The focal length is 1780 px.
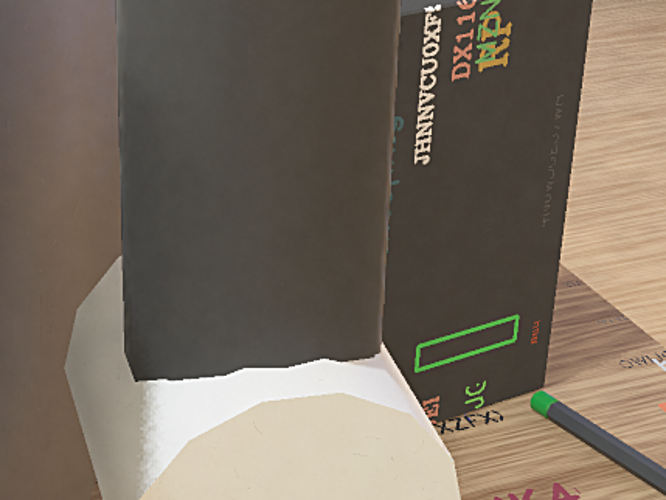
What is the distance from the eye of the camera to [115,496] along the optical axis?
1.193 ft

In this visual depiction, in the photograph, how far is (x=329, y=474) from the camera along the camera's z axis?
357 mm

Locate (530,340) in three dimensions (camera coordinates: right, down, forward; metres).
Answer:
(0.068, 0.031, 0.617)

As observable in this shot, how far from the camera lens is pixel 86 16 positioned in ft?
1.621

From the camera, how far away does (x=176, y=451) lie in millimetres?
346

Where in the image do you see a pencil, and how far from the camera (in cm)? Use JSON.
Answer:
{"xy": [629, 458], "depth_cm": 58.5}

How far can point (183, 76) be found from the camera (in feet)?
1.083

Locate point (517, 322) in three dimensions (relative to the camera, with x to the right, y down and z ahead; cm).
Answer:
(6.3, 2.5, 61.0)

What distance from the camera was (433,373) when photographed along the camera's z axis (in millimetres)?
597

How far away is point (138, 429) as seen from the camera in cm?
36.1

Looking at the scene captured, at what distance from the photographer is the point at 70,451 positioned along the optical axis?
1.694ft
